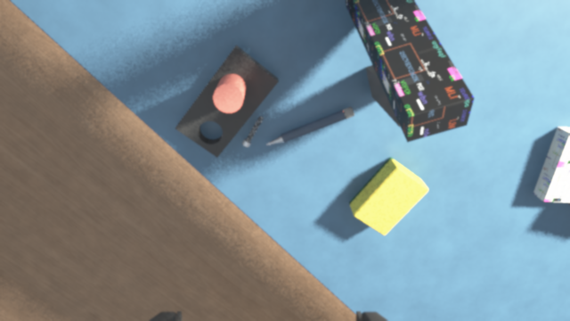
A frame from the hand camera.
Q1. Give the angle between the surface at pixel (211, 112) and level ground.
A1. 0°

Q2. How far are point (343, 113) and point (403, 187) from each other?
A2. 14.5 centimetres

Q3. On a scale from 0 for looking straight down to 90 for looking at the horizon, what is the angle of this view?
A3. 24°

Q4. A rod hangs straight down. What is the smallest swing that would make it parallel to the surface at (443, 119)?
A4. 57°

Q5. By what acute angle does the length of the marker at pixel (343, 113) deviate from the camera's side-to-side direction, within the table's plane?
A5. 22°

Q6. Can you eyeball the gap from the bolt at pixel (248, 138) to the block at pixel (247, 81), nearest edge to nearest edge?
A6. 1.1 centimetres

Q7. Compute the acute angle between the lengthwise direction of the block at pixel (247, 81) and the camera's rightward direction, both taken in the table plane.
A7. 51°

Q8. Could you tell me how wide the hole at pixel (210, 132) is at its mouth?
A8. 3.5 centimetres

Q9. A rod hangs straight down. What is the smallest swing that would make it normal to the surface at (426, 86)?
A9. 57°

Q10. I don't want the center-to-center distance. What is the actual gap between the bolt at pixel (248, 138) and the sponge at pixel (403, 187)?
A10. 18.9 centimetres

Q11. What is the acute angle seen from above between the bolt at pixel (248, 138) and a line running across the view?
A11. 60°

